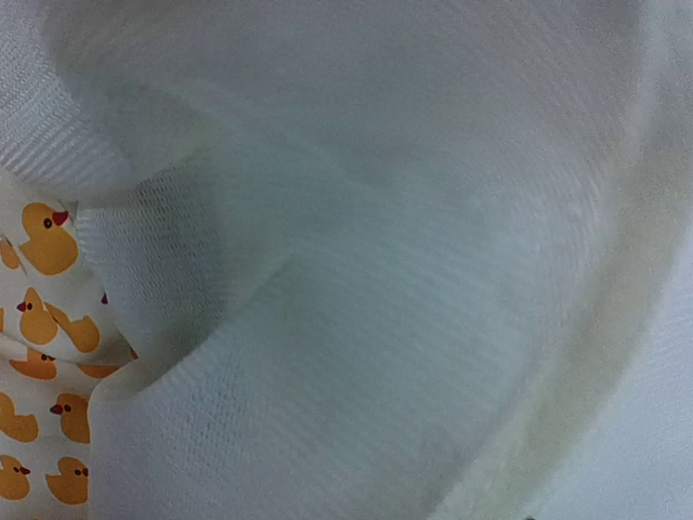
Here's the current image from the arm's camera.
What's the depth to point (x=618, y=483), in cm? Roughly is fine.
around 13 centimetres
